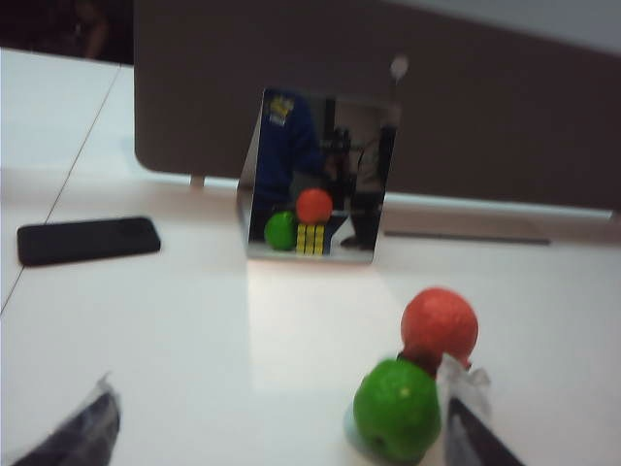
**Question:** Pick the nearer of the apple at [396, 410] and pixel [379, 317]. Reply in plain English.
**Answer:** In this photo, of the apple at [396, 410] and pixel [379, 317], the one closer to the camera is the apple at [396, 410].

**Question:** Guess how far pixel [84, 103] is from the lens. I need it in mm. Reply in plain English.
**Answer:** Seen from the camera, pixel [84, 103] lies at a depth of 1004 mm.

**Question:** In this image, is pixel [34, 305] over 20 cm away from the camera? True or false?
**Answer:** True.

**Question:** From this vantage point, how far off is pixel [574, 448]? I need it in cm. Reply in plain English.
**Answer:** From the lens, pixel [574, 448] is about 46.5 cm away.

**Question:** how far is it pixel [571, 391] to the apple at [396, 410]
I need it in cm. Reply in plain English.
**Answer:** The distance of pixel [571, 391] from the apple at [396, 410] is about 29.2 cm.

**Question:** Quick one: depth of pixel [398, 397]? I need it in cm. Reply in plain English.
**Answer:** Relative to the camera, pixel [398, 397] sits at a depth of 37.9 cm.

